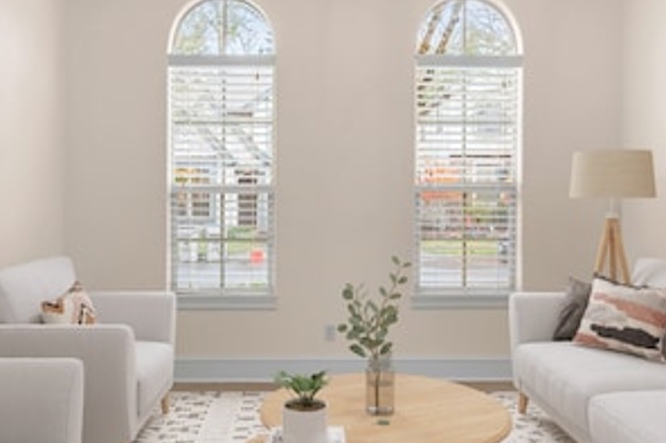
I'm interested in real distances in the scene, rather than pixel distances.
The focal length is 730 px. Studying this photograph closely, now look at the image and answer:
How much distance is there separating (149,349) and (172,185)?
161cm

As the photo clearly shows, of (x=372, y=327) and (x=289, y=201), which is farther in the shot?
(x=289, y=201)

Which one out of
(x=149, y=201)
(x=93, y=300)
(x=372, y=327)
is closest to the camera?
(x=372, y=327)

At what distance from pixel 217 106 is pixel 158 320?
1.70m

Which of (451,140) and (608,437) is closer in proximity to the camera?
(608,437)

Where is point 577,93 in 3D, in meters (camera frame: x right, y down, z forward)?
(1.76, -0.92, 5.27)

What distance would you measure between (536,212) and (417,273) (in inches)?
38.0

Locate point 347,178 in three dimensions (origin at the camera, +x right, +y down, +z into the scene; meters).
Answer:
(0.10, -0.31, 5.19)

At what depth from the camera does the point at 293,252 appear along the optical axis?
5.18 metres

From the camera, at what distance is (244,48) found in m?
5.23

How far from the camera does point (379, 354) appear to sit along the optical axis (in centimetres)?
287

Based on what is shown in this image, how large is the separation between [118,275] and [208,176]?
955 millimetres

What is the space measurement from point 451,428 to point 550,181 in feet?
9.89

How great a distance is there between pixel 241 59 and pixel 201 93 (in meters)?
0.38

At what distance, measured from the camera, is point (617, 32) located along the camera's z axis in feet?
17.3

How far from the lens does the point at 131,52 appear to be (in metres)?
5.14

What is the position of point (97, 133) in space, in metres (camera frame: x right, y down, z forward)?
(-1.68, -0.63, 5.14)

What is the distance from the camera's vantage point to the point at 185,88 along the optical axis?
206 inches

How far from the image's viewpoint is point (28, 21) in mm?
4451

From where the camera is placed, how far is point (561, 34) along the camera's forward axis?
17.2 ft

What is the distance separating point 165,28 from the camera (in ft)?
16.8

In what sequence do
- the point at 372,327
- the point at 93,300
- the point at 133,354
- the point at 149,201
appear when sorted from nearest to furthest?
the point at 372,327 < the point at 133,354 < the point at 93,300 < the point at 149,201

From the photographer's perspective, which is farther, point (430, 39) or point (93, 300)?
point (430, 39)
